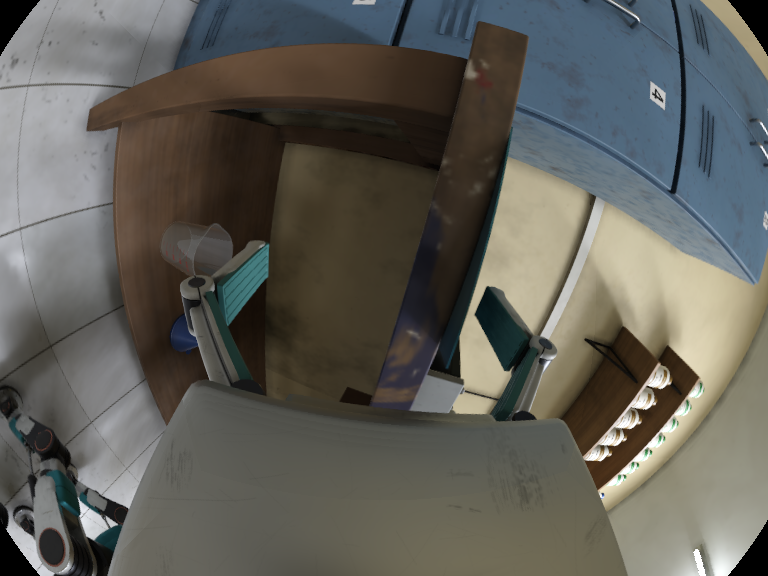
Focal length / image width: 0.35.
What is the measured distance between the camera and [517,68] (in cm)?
11.5

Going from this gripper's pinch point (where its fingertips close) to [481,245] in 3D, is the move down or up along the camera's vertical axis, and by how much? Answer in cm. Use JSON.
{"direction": "up", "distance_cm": 1.9}

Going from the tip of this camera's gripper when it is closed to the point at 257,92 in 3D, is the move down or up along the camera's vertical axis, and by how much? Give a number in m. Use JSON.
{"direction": "up", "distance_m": 0.174}

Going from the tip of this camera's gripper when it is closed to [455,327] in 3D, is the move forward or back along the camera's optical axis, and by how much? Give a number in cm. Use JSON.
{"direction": "back", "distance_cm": 1.9}

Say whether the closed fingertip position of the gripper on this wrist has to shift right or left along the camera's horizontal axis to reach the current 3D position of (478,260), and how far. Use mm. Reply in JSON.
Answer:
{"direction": "right", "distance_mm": 57}

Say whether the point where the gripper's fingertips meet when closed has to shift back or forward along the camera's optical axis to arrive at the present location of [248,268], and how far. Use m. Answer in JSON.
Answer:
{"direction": "back", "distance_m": 0.041}

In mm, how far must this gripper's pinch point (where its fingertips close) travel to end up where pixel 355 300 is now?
784

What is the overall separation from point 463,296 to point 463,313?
19 millimetres

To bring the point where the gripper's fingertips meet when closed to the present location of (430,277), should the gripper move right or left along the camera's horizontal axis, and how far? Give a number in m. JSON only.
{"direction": "right", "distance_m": 0.034}

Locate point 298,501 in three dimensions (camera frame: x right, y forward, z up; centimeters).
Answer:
(-1.3, 3.2, -3.4)

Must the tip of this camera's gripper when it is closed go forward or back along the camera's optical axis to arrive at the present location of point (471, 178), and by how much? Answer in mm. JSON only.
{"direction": "back", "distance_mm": 24}

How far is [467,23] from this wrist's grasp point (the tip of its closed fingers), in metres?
0.437

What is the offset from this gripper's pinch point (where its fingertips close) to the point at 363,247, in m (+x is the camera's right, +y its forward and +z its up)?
(-0.063, 0.703, 0.127)

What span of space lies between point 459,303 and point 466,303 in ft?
0.076

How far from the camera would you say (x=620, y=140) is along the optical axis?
26.7 centimetres

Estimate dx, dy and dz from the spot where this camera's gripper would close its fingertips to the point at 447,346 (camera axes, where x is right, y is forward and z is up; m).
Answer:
(0.042, -0.014, -0.041)

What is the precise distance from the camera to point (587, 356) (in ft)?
2.668

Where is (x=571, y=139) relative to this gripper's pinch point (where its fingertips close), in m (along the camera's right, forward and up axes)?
(0.309, 0.147, 0.237)

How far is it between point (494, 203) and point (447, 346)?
8.9 cm

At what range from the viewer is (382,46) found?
0.152 meters
